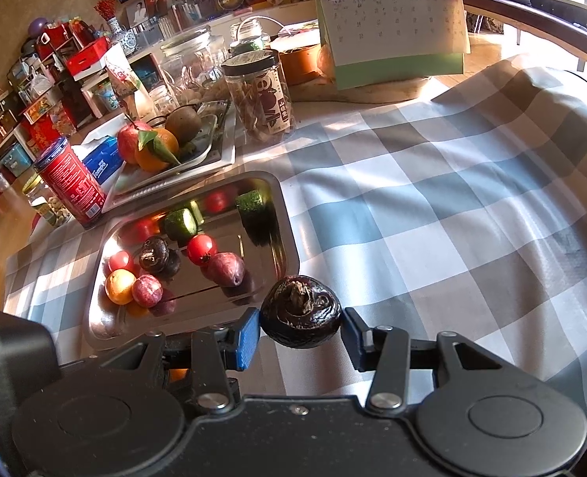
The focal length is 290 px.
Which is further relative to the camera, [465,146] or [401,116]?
[401,116]

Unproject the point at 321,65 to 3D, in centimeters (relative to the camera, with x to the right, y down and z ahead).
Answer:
(4.5, -29.2, 43.3)

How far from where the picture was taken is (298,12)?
68.06 inches

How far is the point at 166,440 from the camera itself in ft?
0.135

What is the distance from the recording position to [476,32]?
5.430 ft

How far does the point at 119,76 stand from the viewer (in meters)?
0.446

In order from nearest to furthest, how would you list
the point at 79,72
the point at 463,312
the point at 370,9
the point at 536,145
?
the point at 463,312 < the point at 536,145 < the point at 370,9 < the point at 79,72

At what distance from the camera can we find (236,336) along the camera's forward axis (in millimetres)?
100

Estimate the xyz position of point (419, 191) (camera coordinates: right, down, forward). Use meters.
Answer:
(0.140, -0.054, 0.304)

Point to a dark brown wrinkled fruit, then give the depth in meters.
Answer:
(300, 312), 0.130 meters

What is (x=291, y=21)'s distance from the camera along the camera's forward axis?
1777mm

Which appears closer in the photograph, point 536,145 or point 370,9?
point 536,145

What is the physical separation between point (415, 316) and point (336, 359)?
7.4 centimetres

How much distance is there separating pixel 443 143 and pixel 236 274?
0.314 metres

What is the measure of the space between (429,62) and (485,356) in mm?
498

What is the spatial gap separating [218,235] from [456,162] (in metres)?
0.303

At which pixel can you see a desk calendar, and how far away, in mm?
[393, 33], 354 mm

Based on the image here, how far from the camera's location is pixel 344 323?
124 millimetres

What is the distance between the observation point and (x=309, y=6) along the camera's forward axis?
1699mm
